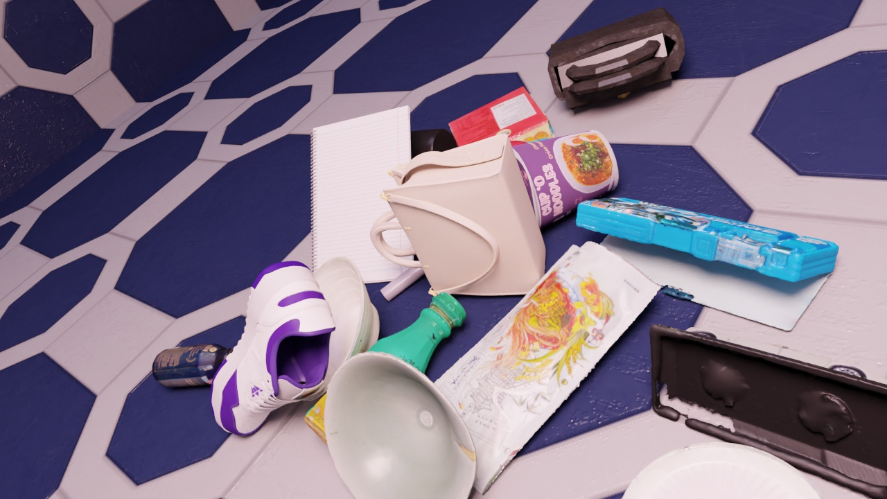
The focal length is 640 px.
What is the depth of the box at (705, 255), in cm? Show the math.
Endpoints: (575, 220), (826, 280)
Real span ~ 27.0 cm
Apparent span = sqrt((826 - 575)**2 + (280 - 220)**2) = 258 px
Distance from the camera = focal length * real span / apparent span = 640 * 27.0 / 258 = 67.0 cm
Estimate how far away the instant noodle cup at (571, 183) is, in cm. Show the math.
Endpoints: (526, 186), (615, 156)
Real span ~ 11.9 cm
Apparent span = sqrt((615 - 526)**2 + (186 - 156)**2) = 94 px
Distance from the camera = focal length * real span / apparent span = 640 * 11.9 / 94 = 81.0 cm
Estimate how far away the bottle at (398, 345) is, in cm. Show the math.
Endpoints: (311, 428), (463, 307)
Real span ~ 21.5 cm
Apparent span = sqrt((463 - 311)**2 + (428 - 307)**2) = 194 px
Distance from the camera = focal length * real span / apparent span = 640 * 21.5 / 194 = 70.9 cm
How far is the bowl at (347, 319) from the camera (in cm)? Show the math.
Endpoints: (332, 258), (322, 394)
Real span ~ 16.5 cm
Apparent span = sqrt((332 - 322)**2 + (394 - 258)**2) = 136 px
Distance from the camera = focal length * real span / apparent span = 640 * 16.5 / 136 = 77.6 cm
